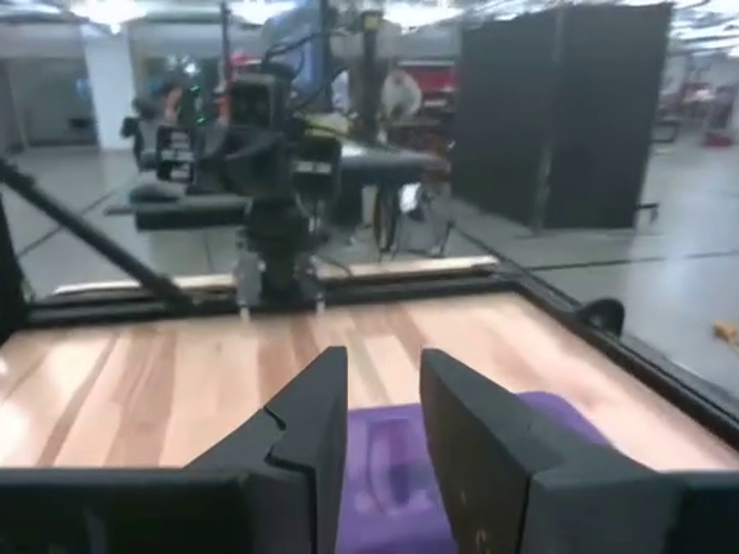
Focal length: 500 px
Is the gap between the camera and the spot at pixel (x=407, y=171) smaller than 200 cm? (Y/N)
Y
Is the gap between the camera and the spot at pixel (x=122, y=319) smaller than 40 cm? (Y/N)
N
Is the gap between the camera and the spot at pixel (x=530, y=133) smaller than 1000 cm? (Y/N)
Y
